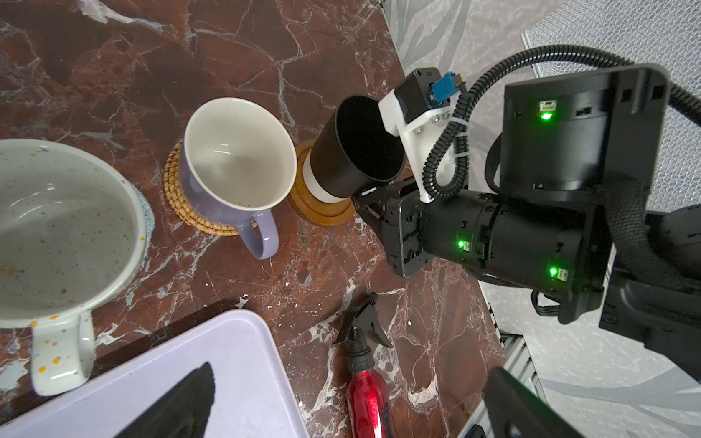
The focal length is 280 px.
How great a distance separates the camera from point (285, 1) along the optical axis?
0.40 m

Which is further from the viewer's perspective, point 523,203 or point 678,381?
point 678,381

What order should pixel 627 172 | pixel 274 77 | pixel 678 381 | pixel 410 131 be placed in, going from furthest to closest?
pixel 678 381 > pixel 274 77 > pixel 410 131 > pixel 627 172

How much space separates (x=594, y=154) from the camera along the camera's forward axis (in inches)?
5.63

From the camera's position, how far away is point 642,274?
13.4 cm

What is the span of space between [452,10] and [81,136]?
1.877ft

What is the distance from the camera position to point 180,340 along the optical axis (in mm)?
242

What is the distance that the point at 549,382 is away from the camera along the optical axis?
0.56 metres

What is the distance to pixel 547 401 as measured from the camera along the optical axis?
0.58m

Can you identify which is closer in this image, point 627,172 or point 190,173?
point 627,172

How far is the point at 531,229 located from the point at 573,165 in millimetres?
43

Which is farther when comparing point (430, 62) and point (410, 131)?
point (430, 62)

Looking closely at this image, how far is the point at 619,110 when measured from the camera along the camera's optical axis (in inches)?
5.20

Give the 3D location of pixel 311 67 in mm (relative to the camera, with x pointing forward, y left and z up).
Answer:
(404, 55, 202)

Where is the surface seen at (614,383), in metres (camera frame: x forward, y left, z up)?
(0.482, -0.453, -0.265)

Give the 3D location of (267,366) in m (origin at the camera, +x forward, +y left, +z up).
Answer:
(0.283, 0.084, -0.141)

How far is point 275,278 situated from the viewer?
1.021 feet

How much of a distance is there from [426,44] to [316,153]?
1.356 feet

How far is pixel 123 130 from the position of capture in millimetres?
258

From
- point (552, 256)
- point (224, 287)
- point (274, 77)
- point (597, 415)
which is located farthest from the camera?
point (597, 415)

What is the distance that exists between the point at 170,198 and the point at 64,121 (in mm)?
95

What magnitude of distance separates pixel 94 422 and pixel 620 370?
70.3 centimetres

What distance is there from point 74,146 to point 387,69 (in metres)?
0.44
